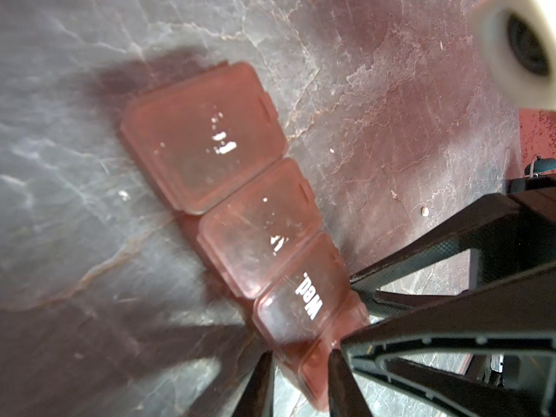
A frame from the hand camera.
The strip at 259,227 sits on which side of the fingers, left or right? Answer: left
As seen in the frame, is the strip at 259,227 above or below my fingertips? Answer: above
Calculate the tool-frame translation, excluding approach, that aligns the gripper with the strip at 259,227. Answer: 1.2 cm to the left and 5.2 cm up
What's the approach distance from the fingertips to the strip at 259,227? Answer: roughly 0.6 cm
